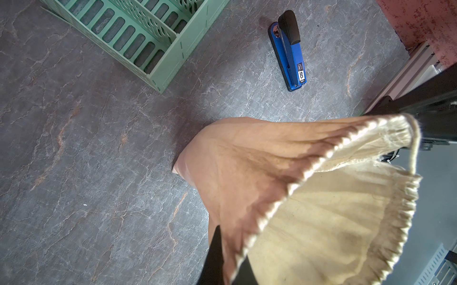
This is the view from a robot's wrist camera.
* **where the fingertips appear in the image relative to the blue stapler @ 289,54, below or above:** below
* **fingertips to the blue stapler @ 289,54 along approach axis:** 0.34 metres
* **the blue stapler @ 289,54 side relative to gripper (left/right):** right
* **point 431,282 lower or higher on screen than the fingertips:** lower
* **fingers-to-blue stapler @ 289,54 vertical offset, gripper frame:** up: 0.09 metres
